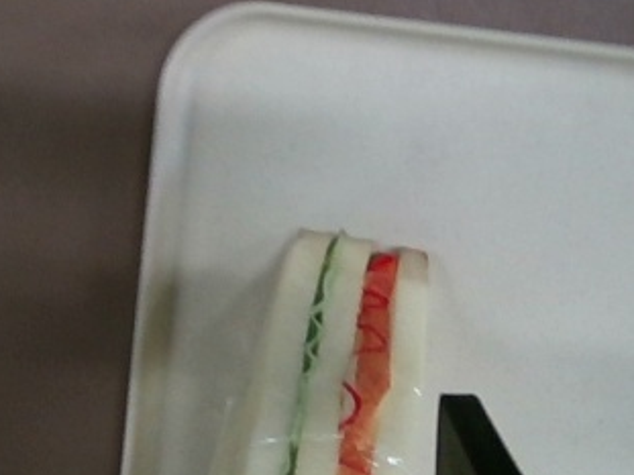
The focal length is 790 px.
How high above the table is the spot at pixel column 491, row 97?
~0.0cm.
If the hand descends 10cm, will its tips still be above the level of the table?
Yes.
